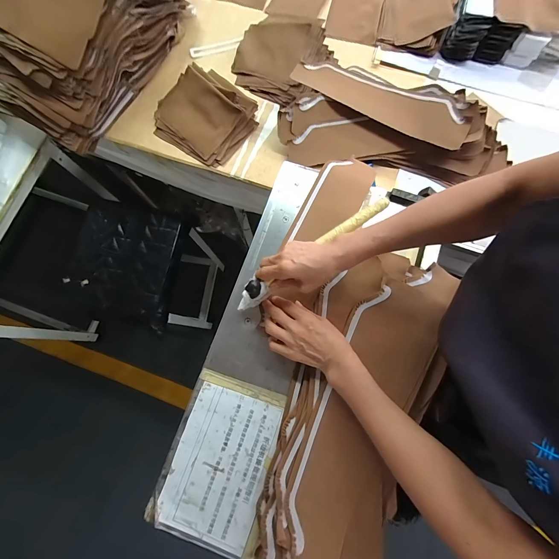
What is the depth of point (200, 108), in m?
0.659
